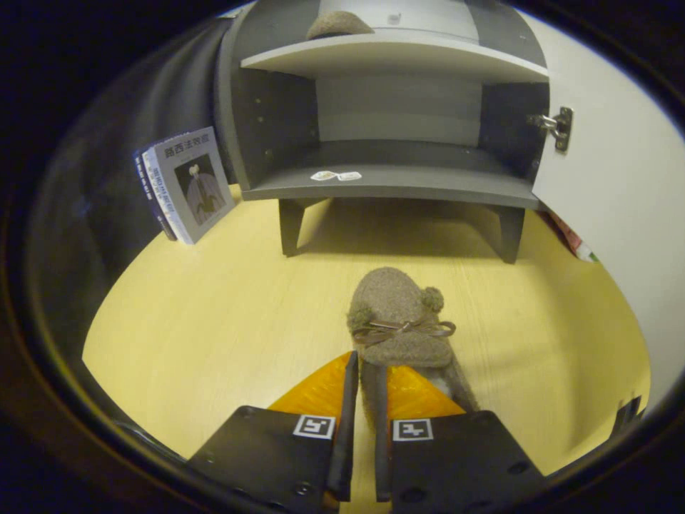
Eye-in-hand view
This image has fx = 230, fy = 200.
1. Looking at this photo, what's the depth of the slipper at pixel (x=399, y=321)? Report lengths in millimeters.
about 157 millimeters
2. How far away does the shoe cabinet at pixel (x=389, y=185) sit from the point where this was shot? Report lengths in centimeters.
about 21.1 centimeters
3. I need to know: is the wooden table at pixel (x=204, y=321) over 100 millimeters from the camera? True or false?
true
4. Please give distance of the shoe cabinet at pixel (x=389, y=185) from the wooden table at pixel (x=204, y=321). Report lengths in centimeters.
about 28.3 centimeters
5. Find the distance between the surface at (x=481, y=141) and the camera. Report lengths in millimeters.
about 350 millimeters
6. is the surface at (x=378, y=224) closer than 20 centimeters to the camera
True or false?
false
